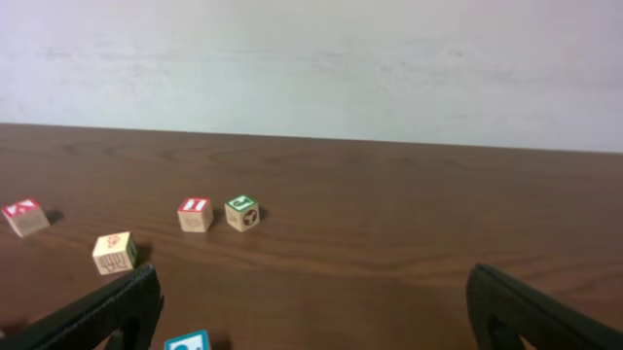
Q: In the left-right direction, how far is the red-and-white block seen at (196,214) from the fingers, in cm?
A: left by 13.3
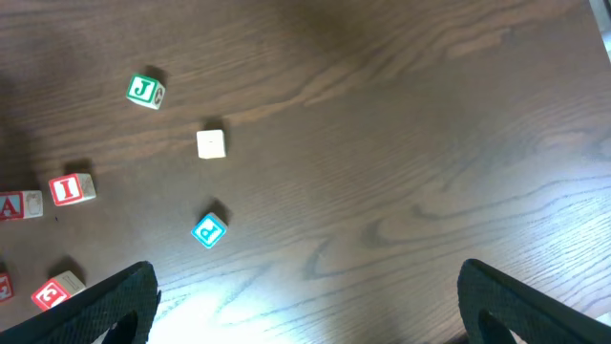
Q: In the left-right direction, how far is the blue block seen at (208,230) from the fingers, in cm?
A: left by 11.3
